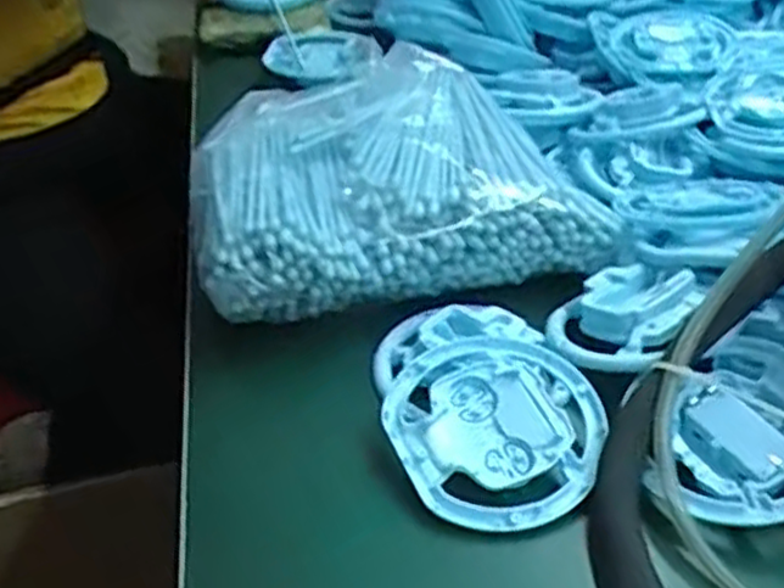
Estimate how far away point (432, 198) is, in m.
0.550
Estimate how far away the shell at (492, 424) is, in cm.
42.6
